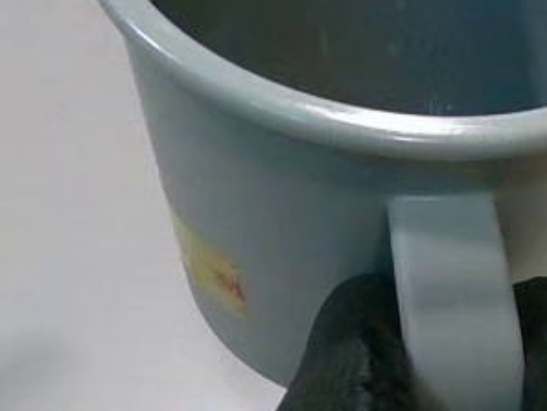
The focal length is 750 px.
Prompt: Measured from the camera, is pixel [315, 187] farther than pixel [232, 341]? Answer yes or no.
Response: No.

Prompt: Find the real distance, not the image one, between pixel [232, 341] and pixel [501, 172]. I need it in mm. Just the number.
Response: 73

Prompt: Assess if pixel [267, 360] is at a larger distance from the camera than pixel [501, 172]. Answer yes or no.
Response: Yes.

